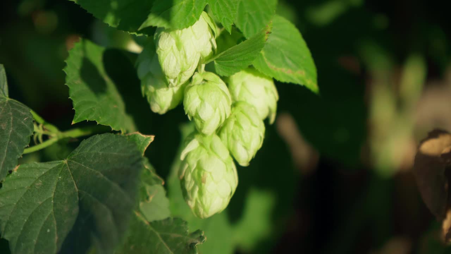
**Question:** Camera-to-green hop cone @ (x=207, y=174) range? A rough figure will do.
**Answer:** about 266 millimeters

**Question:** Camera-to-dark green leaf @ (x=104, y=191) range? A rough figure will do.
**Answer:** about 249 millimeters

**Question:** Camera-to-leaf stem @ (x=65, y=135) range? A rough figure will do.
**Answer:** about 308 millimeters

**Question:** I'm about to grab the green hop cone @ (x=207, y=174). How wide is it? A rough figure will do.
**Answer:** about 26 millimeters

